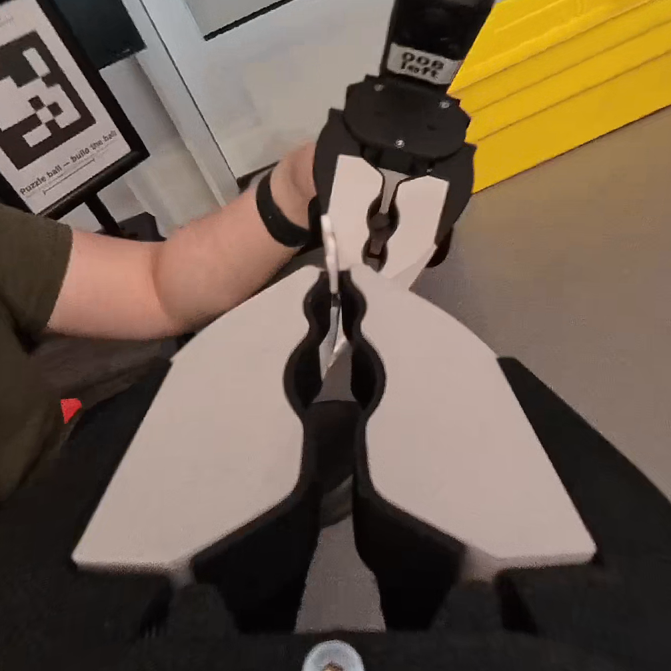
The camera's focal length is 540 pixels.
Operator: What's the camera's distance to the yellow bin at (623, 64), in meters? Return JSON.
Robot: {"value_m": 0.437}
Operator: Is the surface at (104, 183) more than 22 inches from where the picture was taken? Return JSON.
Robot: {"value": true}
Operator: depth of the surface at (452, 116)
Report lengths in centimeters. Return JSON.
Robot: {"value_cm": 30.4}
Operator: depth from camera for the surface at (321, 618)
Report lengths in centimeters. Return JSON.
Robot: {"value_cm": 26.2}
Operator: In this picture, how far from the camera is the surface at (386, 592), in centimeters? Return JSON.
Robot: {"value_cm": 25.2}
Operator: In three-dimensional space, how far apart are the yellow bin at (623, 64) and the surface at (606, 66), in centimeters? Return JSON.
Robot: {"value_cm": 1.6}
